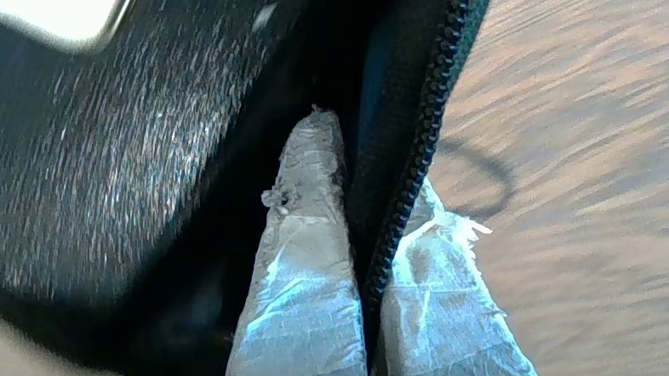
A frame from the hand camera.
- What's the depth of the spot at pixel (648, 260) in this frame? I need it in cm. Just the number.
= 40.9
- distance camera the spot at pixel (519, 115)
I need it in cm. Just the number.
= 33.5
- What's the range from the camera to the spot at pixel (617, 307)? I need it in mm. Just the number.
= 433
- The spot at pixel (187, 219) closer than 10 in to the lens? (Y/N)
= N
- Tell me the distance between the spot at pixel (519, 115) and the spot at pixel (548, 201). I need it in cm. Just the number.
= 7.1
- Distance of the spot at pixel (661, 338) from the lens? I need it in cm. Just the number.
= 45.7
